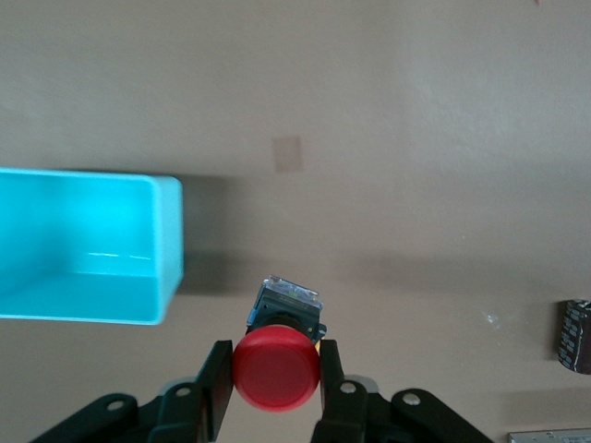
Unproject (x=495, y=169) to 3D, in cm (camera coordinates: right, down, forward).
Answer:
(16.9, -4.8, 30.6)

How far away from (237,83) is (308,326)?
0.202 metres

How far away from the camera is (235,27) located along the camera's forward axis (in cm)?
27.8

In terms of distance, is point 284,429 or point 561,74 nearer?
point 561,74

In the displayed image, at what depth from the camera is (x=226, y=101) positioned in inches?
11.44

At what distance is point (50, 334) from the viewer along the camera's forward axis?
13.20 inches

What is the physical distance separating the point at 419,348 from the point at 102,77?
0.368 meters

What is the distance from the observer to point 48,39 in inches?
10.95

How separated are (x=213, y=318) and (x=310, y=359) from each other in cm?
20.7

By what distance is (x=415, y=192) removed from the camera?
1.015ft

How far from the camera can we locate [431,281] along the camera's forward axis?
0.328 meters

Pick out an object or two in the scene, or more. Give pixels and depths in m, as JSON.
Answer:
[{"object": "cyan bin", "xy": [93, 250], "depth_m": 0.318}, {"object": "red button", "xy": [275, 374], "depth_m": 0.148}]

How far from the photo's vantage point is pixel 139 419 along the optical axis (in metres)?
0.108

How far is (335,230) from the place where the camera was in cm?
31.6

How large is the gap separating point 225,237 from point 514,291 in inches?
10.68

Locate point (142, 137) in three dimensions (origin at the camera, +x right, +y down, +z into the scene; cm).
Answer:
(-12.9, -7.3, 29.6)

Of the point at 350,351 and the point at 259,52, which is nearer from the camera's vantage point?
the point at 259,52

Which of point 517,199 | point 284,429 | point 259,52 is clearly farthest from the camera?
point 284,429
